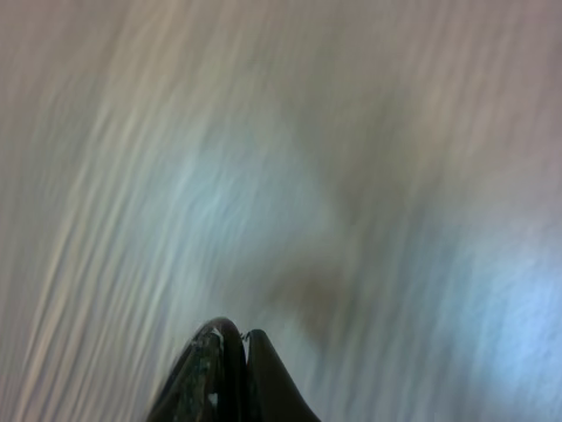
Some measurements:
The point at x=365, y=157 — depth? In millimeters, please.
207 millimeters.

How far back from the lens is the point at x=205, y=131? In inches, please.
8.2 inches.

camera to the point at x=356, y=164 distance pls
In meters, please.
0.207 meters.

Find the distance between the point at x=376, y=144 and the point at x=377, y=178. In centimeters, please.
1.8 centimeters.

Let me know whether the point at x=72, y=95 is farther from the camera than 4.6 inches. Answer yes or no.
Yes.

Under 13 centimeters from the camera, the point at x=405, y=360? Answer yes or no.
No.

